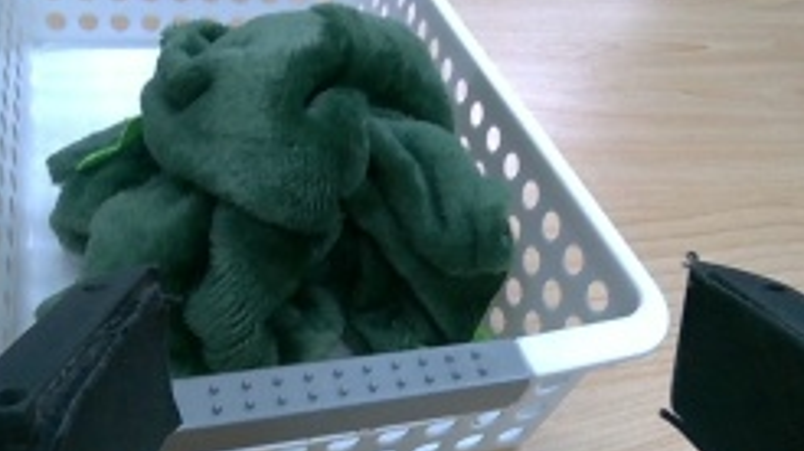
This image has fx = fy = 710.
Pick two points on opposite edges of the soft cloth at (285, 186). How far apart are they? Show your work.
Actual size ≈ 13.5 cm
Edges: (52, 216), (470, 163)
Size in the image = √((470 - 52)² + (216 - 163)²) = 421 px
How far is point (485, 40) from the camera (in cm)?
41.2
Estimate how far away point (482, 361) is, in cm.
15.5
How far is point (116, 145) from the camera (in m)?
0.225
